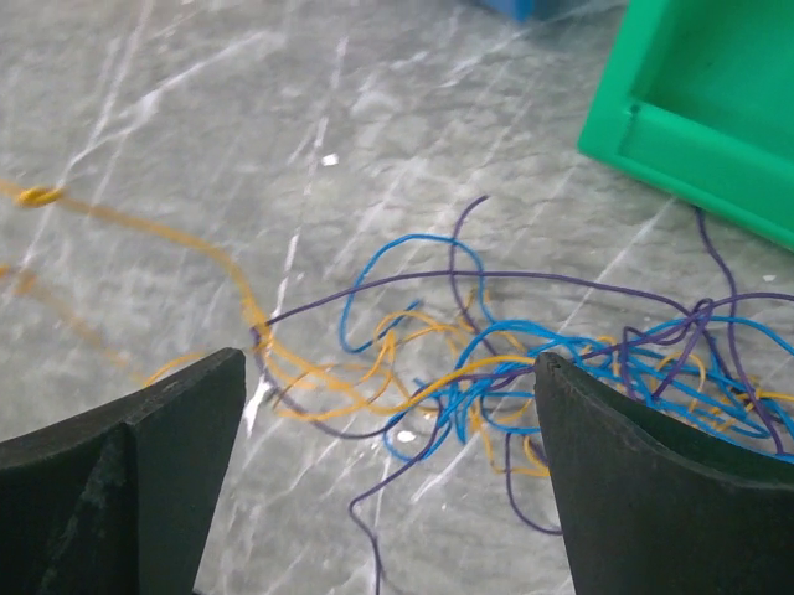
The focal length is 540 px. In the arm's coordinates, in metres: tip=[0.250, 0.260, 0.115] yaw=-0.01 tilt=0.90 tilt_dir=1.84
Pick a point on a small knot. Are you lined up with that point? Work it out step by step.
Small knot: at (37, 197)
Spot straight below the gripper: (474, 331)
Offset right in the image ≈ -0.278 m
Offset up in the image ≈ 0.076 m
Image right, in the arm's axes = (cos(yaw), sin(yaw)) = (cos(-0.01), sin(-0.01)) = (1.000, -0.010)
Image up, in the arm's axes = (-sin(yaw), cos(yaw)) = (0.010, 1.000)
Move = offset right * image right + offset up * image up = -0.278 * (1.000, -0.010) + 0.076 * (0.010, 1.000) = (-0.277, 0.079) m
Goal = tip + move = (0.250, 0.260) + (-0.277, 0.079) = (-0.027, 0.339) m
Distance to move = sqrt((-0.277)^2 + 0.079^2) = 0.288 m
Lined up (within 0.02 m)? 0.288 >= 0.02, so no
